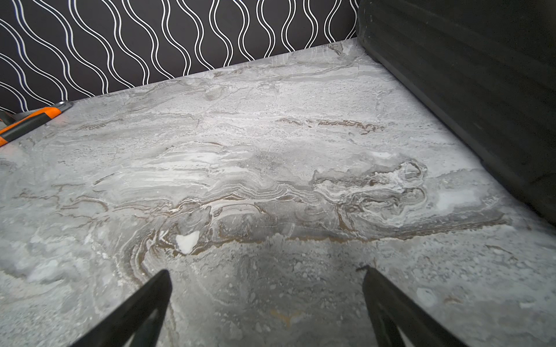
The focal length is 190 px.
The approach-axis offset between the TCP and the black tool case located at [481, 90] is 100 millimetres.
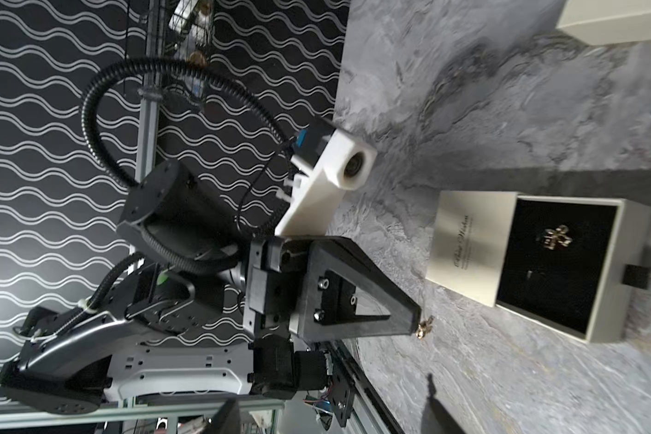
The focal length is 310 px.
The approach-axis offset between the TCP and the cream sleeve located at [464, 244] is 161 millimetres.
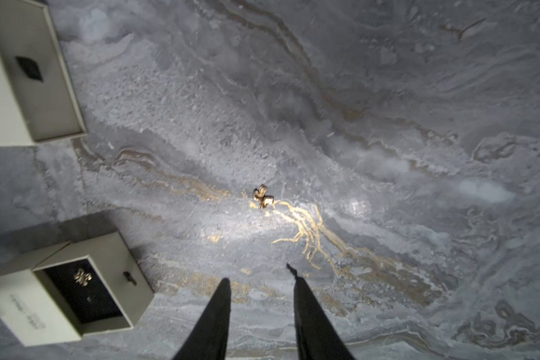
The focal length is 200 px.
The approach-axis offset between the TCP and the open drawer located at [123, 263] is 66 millimetres.
